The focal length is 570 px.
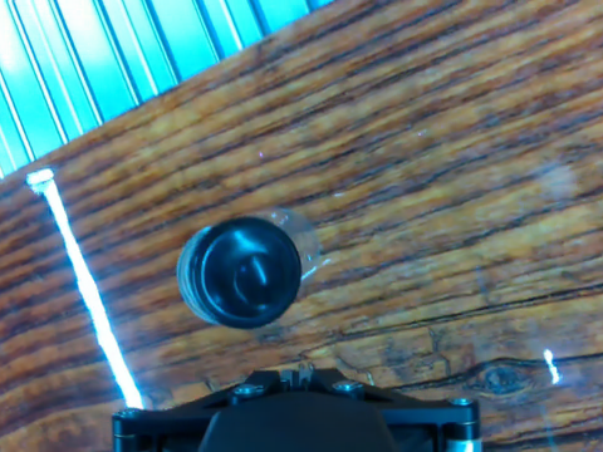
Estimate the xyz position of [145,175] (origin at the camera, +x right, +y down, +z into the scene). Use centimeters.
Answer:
(-13.1, -4.3, 47.6)

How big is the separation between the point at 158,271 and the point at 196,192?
0.081m

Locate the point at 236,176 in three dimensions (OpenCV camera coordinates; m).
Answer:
(-0.051, -0.039, 0.444)

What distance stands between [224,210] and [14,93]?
0.233 meters

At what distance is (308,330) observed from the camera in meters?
0.442

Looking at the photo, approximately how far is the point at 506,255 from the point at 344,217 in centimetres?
11.4

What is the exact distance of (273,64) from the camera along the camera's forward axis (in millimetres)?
417

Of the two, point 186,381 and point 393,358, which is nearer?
point 393,358

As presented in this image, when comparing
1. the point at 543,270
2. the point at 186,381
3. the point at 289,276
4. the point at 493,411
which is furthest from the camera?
the point at 186,381

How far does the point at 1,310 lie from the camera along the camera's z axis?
56.8 cm

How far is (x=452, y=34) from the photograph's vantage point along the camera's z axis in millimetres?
368

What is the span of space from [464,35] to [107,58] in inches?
11.25

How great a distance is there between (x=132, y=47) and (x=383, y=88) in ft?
0.694

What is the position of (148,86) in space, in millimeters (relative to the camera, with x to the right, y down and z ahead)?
(-123, -113, 461)

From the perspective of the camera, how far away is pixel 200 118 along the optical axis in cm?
44.8

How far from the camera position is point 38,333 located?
0.554 m

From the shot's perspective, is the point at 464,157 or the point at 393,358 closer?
the point at 464,157

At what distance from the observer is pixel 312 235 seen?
1.403 feet

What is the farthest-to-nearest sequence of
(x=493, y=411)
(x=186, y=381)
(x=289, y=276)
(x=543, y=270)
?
1. (x=186, y=381)
2. (x=493, y=411)
3. (x=543, y=270)
4. (x=289, y=276)

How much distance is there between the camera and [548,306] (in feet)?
1.222

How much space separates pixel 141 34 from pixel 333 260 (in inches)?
9.33

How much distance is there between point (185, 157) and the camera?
18.07 inches

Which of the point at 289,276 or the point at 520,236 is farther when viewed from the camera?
the point at 520,236
